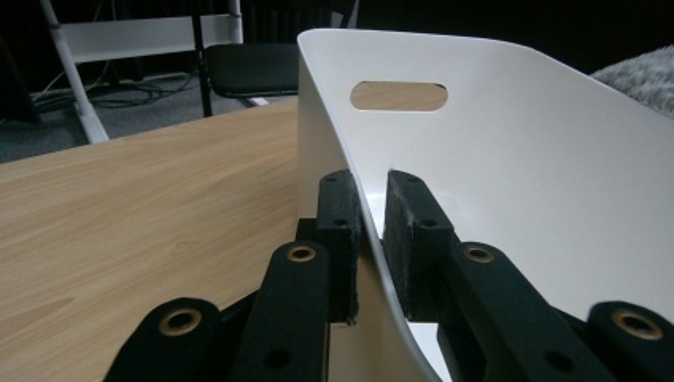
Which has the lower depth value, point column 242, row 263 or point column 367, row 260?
Point column 242, row 263 and point column 367, row 260 differ in depth, and the closer of them is point column 367, row 260.
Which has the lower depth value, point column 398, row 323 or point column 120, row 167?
Point column 398, row 323 and point column 120, row 167 differ in depth, and the closer of them is point column 398, row 323.
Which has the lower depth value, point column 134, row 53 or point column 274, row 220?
Point column 134, row 53 and point column 274, row 220 differ in depth, and the closer of them is point column 274, row 220.
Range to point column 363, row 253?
Point column 363, row 253 is at a depth of 0.094 metres.
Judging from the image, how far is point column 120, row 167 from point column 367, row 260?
As the crow flies, point column 120, row 167 to point column 367, row 260 is 0.328 metres.
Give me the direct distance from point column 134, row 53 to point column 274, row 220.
The real-world distance between point column 134, row 53 and point column 274, row 220 is approximately 1.629 metres.
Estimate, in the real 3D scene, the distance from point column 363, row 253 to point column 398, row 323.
Between point column 363, row 253 and point column 398, row 323, the distance is 0.024 metres.
